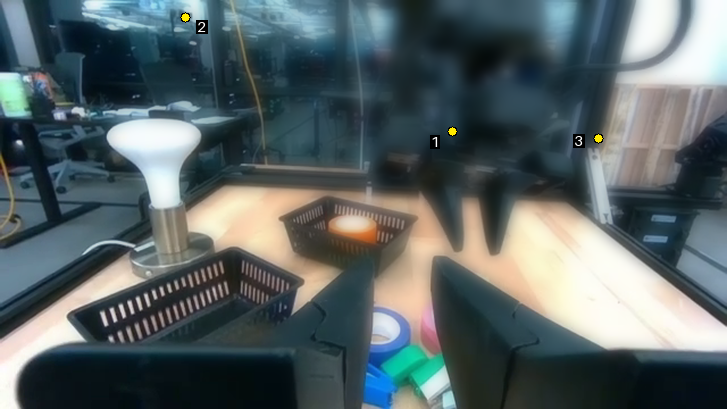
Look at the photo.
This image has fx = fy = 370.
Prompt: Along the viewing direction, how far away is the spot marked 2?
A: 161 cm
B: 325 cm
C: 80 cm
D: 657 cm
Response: B: 325 cm

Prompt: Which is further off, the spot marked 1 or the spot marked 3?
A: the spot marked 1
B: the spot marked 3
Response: B: the spot marked 3

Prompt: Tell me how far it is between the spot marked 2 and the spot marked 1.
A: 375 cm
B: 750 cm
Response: A: 375 cm

